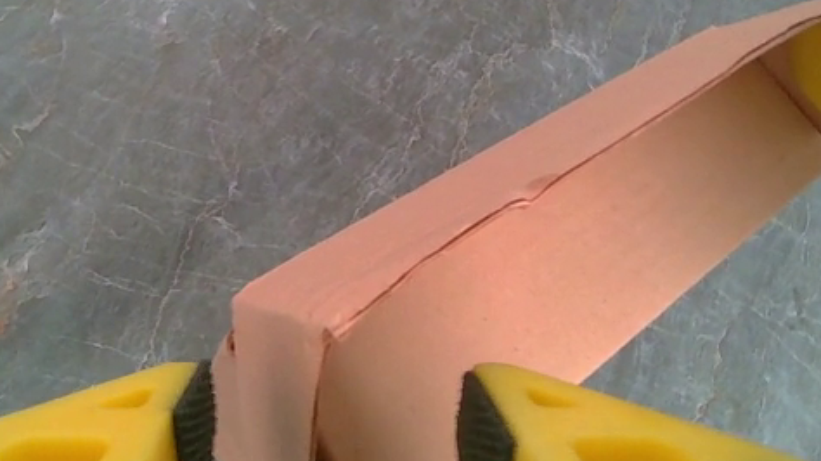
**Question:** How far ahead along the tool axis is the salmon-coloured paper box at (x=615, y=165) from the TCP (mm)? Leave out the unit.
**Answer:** 61

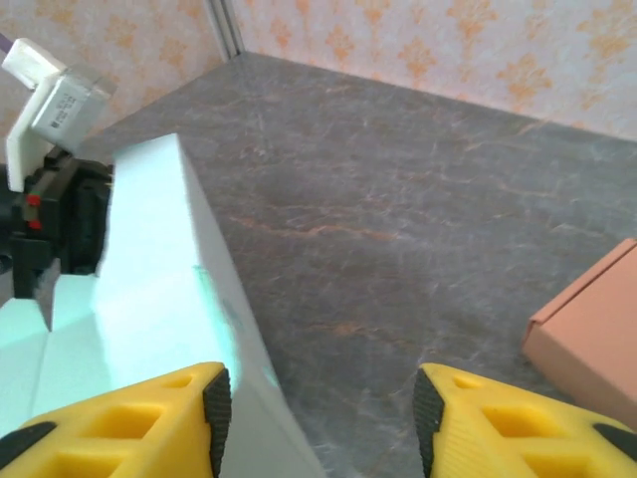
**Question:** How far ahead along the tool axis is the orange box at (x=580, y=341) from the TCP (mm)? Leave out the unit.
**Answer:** 106

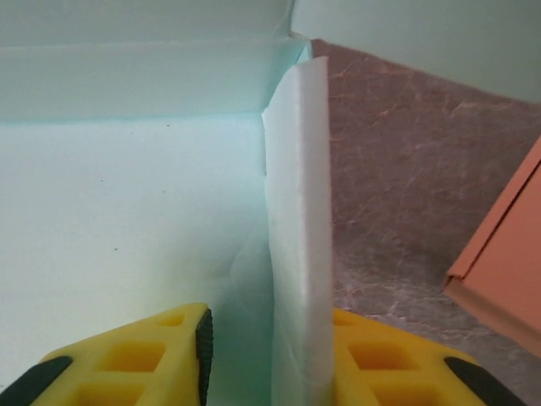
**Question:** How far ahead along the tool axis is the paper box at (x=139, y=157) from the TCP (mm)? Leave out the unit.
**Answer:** 27

